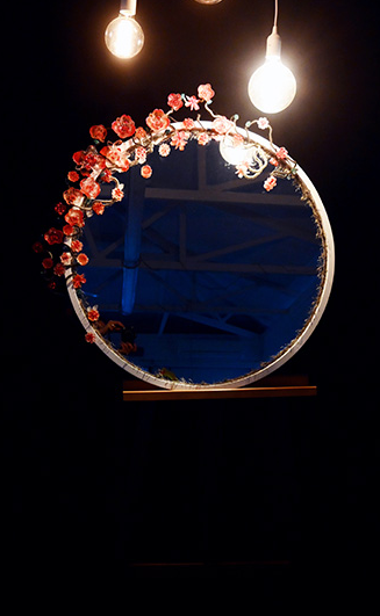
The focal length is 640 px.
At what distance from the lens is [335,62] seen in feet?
5.62

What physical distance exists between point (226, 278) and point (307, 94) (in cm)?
60

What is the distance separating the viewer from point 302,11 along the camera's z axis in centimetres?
170

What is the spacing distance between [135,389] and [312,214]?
58cm

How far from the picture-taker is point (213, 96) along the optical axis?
5.30ft

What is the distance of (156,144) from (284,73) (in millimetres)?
355

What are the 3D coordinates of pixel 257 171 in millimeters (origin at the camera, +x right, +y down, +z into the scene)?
(159, -323, 1492)

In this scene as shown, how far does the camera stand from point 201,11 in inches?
65.7

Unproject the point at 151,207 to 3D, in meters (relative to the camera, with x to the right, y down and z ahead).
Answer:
(-0.09, -0.23, 1.45)

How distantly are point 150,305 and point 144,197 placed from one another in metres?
0.25

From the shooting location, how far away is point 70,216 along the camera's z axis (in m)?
1.45

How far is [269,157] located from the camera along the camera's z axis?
4.92 ft

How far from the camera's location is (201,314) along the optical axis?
144 cm

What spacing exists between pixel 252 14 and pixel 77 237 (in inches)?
31.2

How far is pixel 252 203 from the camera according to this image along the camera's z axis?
148cm

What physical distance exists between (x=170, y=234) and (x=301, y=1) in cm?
80

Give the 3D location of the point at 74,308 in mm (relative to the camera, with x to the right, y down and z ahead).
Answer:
(-260, 0, 1439)

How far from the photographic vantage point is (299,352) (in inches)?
63.7
